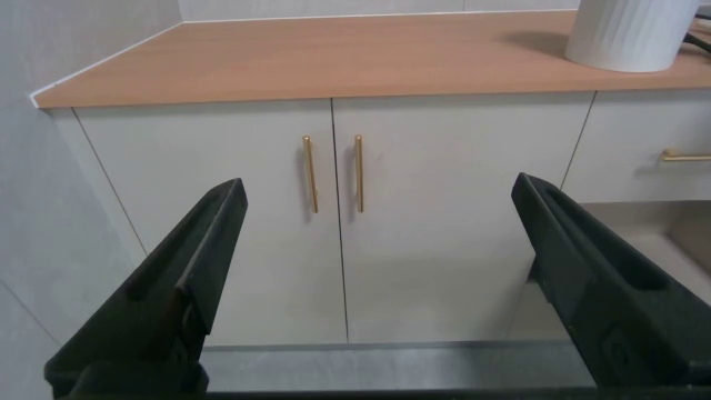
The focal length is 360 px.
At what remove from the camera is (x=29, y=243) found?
1.722 ft

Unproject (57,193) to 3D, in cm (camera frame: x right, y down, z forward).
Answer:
(-47.1, -1.8, 57.2)

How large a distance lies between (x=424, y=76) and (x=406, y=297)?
1.641 feet

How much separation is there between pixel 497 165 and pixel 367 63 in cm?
28.4

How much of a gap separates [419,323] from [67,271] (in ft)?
2.413

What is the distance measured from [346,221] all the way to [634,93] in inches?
20.10

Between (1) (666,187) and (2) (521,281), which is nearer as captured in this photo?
(1) (666,187)

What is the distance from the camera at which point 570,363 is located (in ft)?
3.301

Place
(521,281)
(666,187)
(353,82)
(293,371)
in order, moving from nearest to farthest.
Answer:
1. (353,82)
2. (666,187)
3. (521,281)
4. (293,371)

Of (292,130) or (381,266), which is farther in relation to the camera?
(381,266)

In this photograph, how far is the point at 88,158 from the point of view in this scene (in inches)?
23.79

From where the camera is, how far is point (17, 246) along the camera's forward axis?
1.661ft

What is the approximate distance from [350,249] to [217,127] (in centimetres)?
34.3

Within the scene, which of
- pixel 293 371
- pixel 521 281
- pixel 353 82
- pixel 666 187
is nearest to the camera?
pixel 353 82

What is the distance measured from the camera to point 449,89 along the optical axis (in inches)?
20.92

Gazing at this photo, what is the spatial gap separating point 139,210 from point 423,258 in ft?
1.845

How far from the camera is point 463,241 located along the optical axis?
72.9 cm

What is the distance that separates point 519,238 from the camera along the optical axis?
0.723 metres

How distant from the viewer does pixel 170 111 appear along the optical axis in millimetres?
554

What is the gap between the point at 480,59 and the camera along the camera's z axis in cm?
63.3

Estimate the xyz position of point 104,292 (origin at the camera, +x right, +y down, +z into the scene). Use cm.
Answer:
(-46.4, 16.5, 67.4)

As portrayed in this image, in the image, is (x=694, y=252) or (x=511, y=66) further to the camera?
(x=694, y=252)

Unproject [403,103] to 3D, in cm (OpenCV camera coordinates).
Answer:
(7.8, -15.3, 54.8)
